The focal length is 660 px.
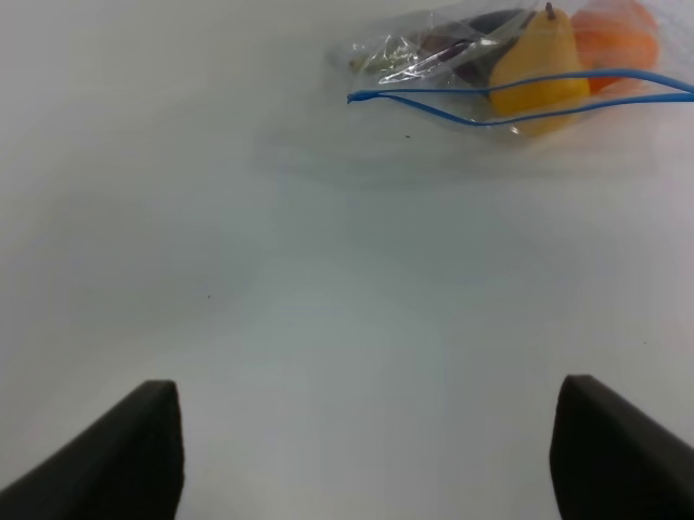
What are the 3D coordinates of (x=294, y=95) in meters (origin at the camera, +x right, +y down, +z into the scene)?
(-0.043, -0.125, 0.489)

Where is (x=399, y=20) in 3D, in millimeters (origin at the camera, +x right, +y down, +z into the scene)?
(39, -206, 557)

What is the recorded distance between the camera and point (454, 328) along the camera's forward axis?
377mm

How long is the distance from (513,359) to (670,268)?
13.2cm

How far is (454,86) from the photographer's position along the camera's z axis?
49.8cm

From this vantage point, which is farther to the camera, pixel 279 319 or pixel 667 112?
pixel 667 112

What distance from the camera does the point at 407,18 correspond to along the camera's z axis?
0.557m

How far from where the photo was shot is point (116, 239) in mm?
394

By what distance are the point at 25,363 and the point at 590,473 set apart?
0.310m

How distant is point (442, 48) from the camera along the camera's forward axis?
0.520m

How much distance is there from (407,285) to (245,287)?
95 mm

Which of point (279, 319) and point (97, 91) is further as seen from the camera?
point (97, 91)

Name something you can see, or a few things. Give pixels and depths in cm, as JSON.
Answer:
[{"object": "bag", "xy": [412, 54], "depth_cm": 52.7}]

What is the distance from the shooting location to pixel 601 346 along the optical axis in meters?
0.379

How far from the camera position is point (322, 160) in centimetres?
45.1

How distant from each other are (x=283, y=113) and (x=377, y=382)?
0.733 feet

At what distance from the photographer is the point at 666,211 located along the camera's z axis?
0.449 metres
